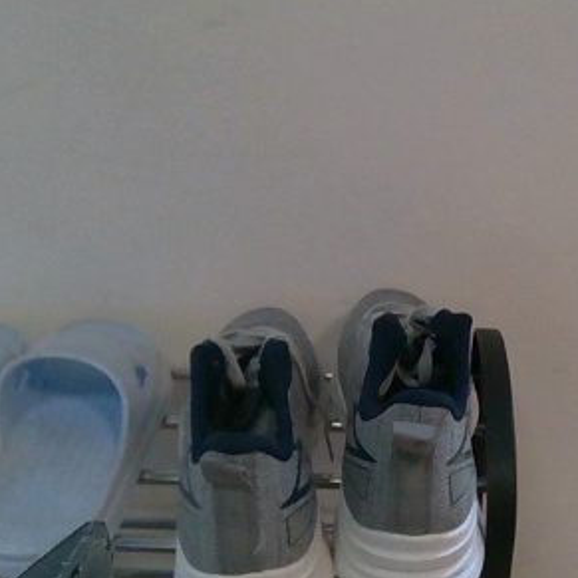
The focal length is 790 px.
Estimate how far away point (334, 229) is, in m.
0.575
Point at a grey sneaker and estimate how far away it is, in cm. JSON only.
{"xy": [251, 561], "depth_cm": 40.6}
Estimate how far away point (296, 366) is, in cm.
50.6
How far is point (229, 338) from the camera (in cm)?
49.8
